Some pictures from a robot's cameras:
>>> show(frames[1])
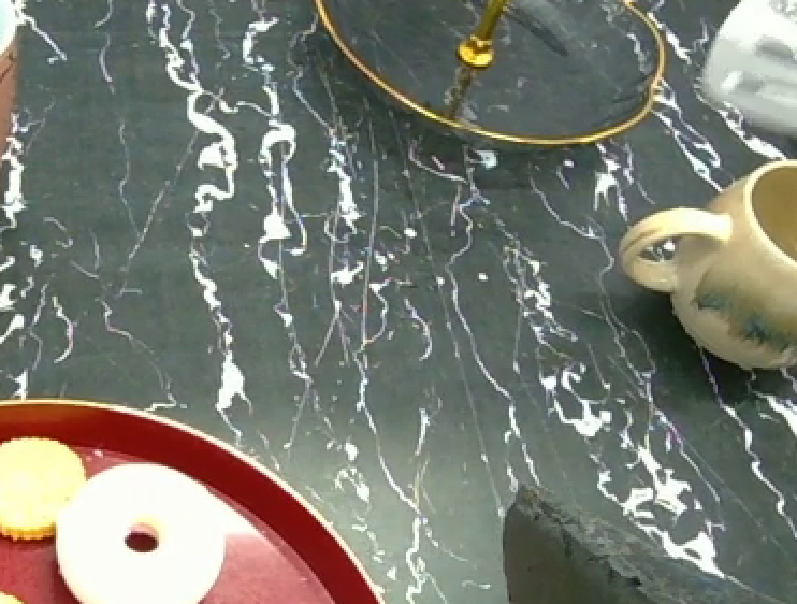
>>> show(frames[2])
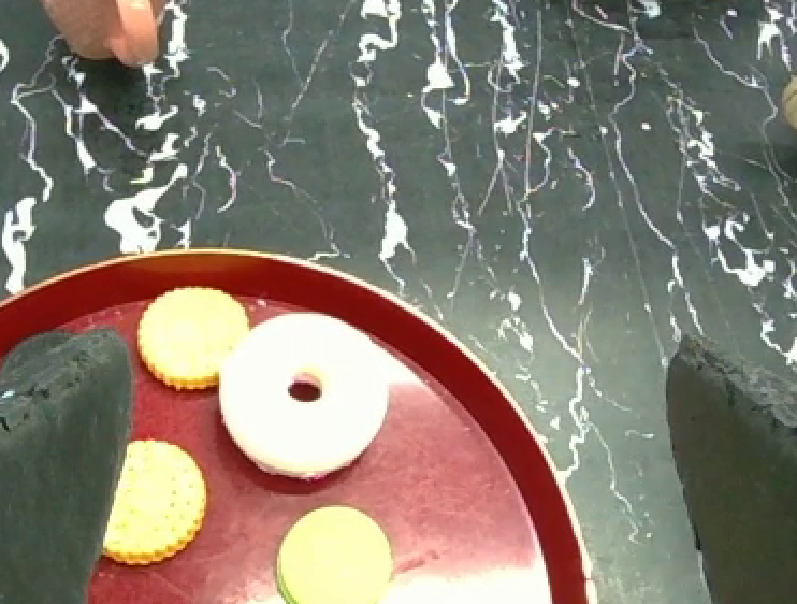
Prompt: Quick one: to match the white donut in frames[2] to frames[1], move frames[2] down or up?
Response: Down.

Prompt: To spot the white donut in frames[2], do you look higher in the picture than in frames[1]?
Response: Yes.

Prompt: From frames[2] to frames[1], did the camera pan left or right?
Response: Right.

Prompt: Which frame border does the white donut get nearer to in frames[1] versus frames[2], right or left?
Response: Left.

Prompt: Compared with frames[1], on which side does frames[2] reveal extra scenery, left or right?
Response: Left.

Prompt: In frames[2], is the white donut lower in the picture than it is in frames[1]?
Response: No.

